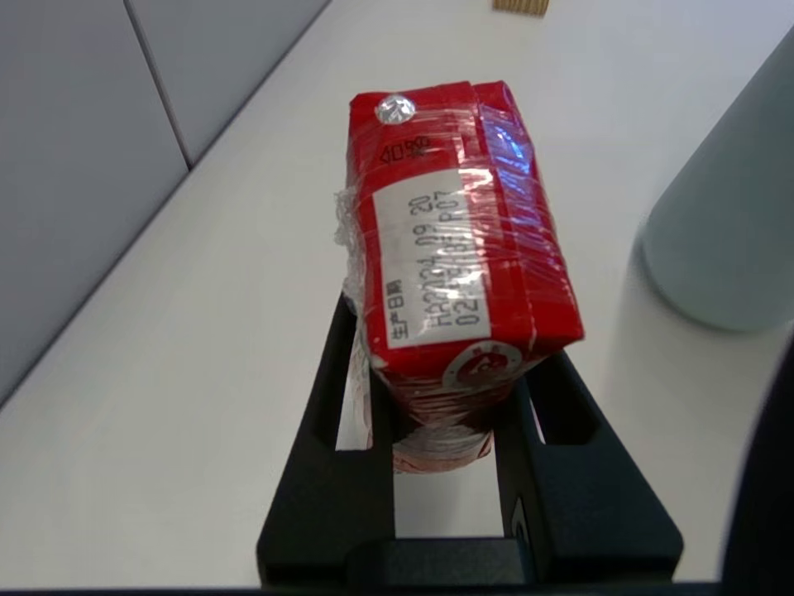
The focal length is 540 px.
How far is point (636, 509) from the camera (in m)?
0.090
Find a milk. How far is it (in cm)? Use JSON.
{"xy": [458, 249], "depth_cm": 9.6}
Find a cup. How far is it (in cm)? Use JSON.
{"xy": [760, 190], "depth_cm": 15.7}
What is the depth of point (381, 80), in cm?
27.6
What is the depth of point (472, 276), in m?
0.093
